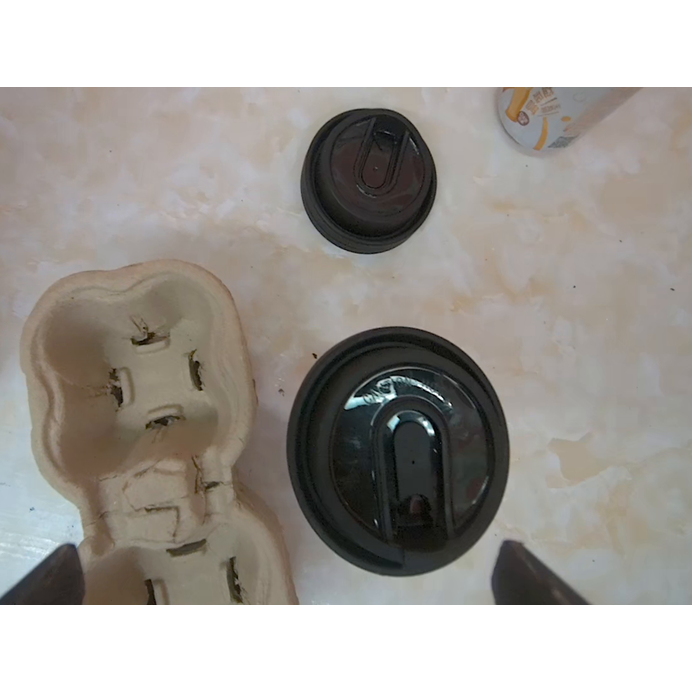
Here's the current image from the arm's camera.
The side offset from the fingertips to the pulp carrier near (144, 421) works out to 7.7 cm to the left.
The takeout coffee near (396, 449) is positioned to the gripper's right.
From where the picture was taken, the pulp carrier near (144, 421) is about 24.0 cm away.
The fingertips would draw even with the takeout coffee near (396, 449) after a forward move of 5.6 cm.
